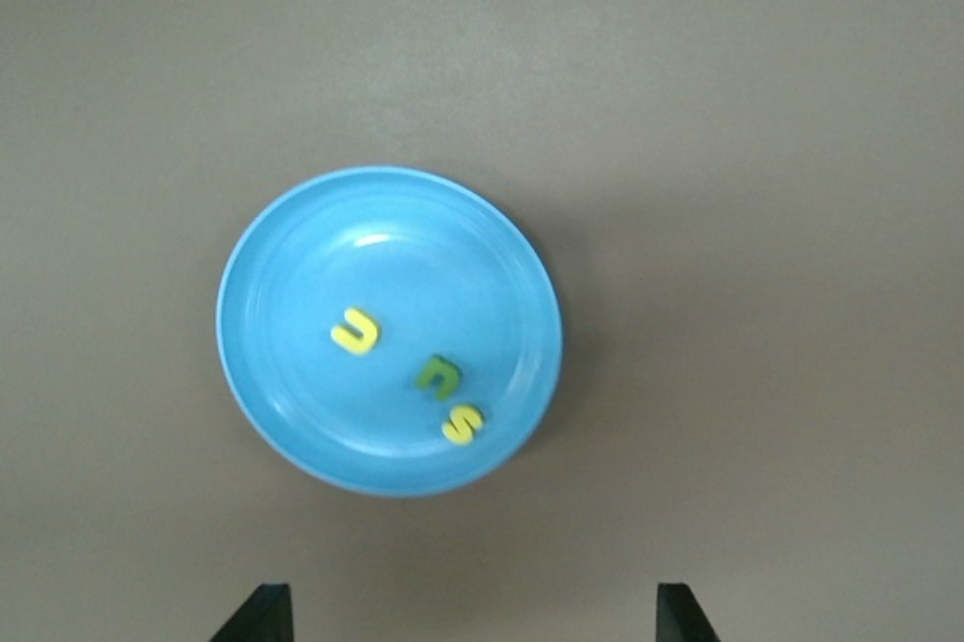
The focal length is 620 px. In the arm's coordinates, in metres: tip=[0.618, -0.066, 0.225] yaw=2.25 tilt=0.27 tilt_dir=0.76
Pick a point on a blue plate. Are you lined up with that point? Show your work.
Blue plate: at (388, 317)
Spot straight below the gripper: (488, 337)
Gap right in the picture ~ -0.060 m
Gap up in the picture ~ 0.014 m
Picture right, in the arm's axes = (cos(yaw), sin(yaw)) = (cos(2.25), sin(2.25)) = (-0.628, 0.778)
Picture up, in the arm's axes = (-sin(yaw), cos(yaw)) = (-0.778, -0.628)
Move = gap right * picture right + gap up * picture up = -0.060 * (-0.628, 0.778) + 0.014 * (-0.778, -0.628) = (0.027, -0.055) m
New position = tip + move = (0.618, -0.066) + (0.027, -0.055) = (0.645, -0.121) m
Distance to move = sqrt(0.027**2 + (-0.055)**2) = 0.061 m
Lined up (within 0.02 m)? 0.061 >= 0.02, so no
